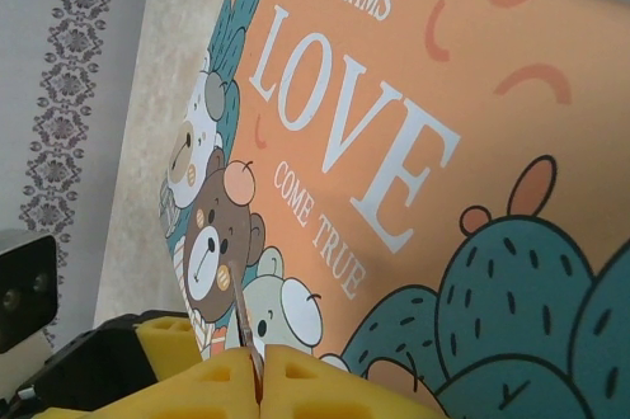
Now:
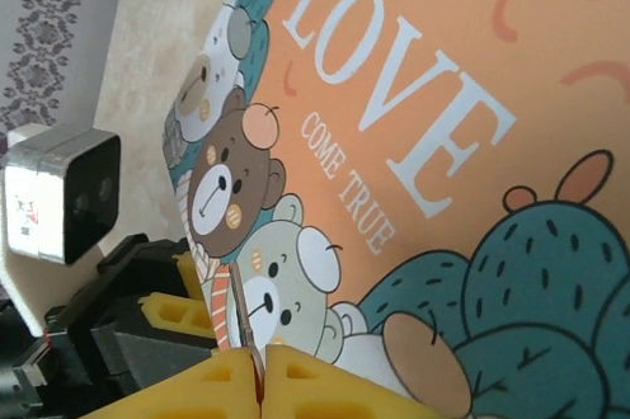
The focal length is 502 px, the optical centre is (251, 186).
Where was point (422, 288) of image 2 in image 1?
moved
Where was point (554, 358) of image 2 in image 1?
on the gripper
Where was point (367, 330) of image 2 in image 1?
out of view
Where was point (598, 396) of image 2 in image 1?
on the gripper
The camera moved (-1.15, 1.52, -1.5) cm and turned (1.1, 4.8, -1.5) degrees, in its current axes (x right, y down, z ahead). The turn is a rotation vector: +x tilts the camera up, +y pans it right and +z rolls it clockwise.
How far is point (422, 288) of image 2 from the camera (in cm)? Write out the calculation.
Same point in image 1: it moved, so can't triangulate
Estimated depth ~ 9.8 cm
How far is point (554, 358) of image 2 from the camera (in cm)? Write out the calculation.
Same point in image 1: it moves with the camera, so can't triangulate
Estimated depth ~ 7.6 cm
